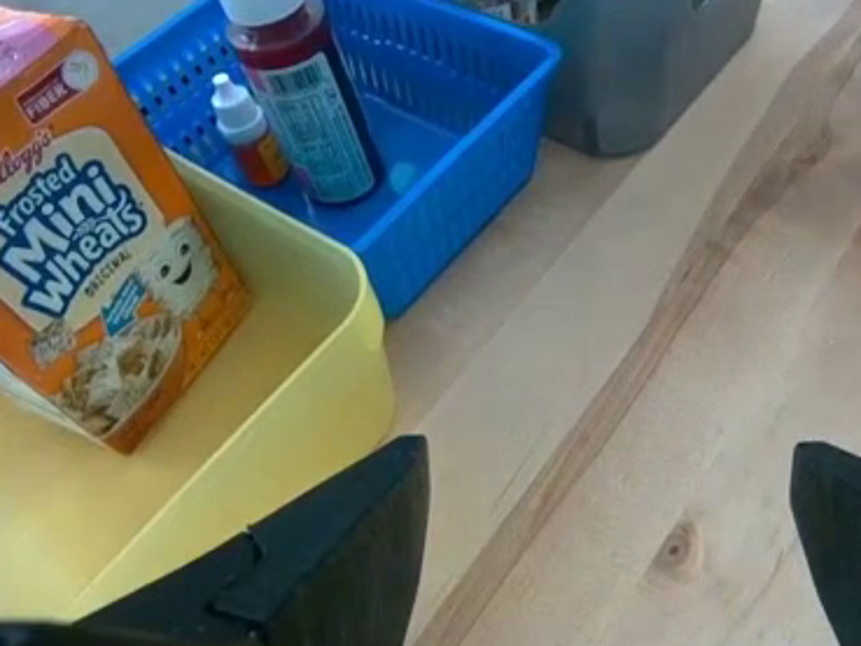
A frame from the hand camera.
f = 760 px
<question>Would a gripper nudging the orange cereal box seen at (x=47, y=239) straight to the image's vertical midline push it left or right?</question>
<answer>right</answer>
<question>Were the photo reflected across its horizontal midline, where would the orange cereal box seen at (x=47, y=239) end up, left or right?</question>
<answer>left</answer>
